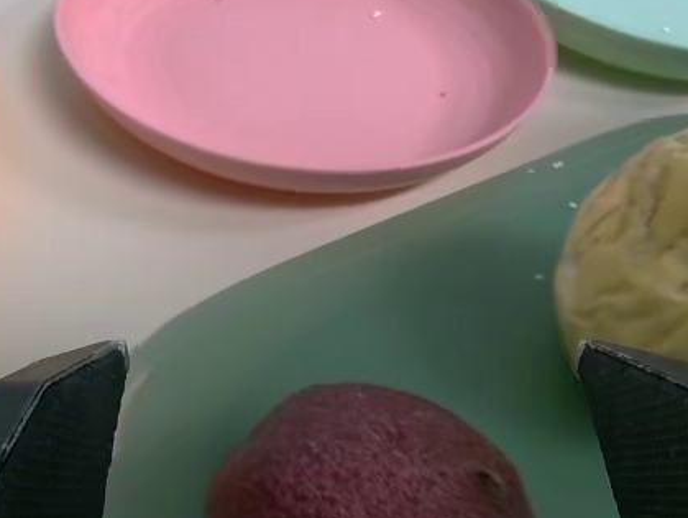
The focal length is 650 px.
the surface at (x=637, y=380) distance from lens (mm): 87
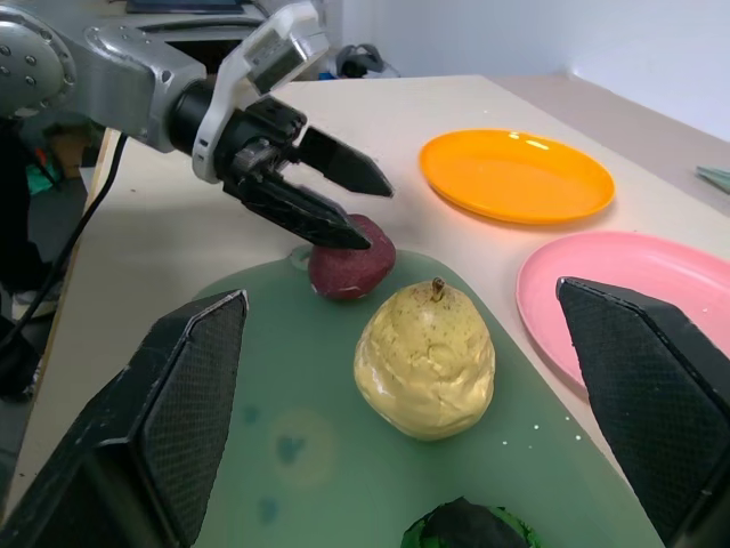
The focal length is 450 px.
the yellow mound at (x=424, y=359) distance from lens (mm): 199
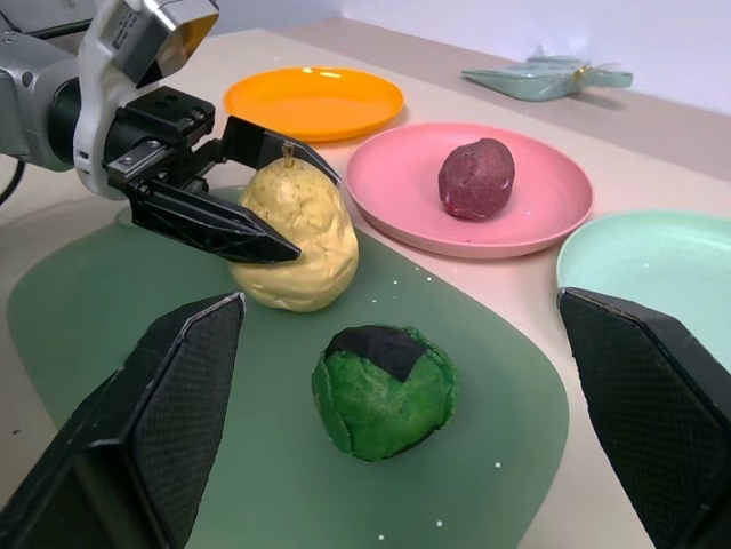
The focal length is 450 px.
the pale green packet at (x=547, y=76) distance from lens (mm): 564
